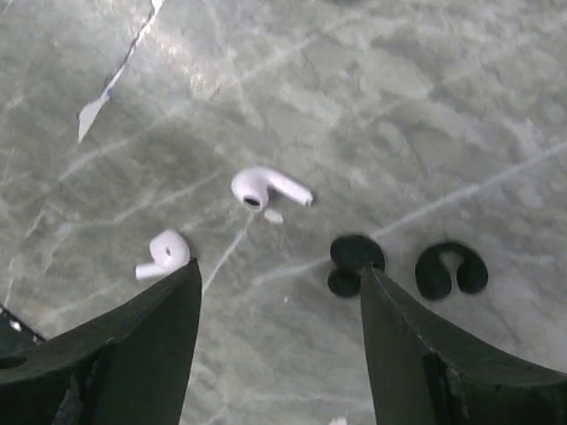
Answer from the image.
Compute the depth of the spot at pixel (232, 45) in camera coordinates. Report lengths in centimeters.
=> Approximately 18.0cm.
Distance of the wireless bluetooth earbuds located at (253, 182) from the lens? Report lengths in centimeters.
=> The camera is 18.2cm from the wireless bluetooth earbuds located at (253, 182).
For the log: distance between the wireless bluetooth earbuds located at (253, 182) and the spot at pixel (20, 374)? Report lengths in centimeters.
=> It's about 12.2cm.
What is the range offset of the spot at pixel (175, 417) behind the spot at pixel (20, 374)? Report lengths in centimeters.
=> Approximately 5.5cm.
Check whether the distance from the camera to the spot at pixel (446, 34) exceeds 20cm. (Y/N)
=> N
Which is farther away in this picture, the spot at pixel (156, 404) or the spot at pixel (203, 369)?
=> The spot at pixel (203, 369) is deeper.
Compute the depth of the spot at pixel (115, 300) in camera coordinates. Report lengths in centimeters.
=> I'd estimate 22.8cm.
